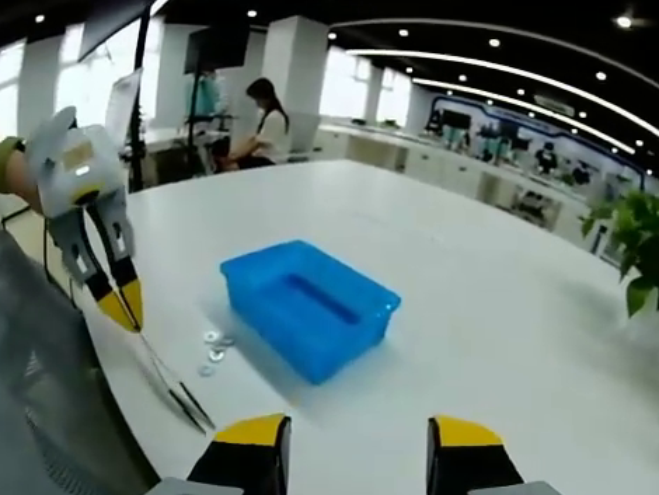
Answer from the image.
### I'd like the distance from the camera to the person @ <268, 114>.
2.02 m

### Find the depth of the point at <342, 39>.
4.44 m

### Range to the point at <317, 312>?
0.34 m

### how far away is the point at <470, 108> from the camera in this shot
4.91 m

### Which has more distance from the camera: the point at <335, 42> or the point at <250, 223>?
The point at <335, 42>

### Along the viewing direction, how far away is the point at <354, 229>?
0.59 m

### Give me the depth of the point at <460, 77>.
4.79 m

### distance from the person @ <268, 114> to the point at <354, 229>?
1.80 m

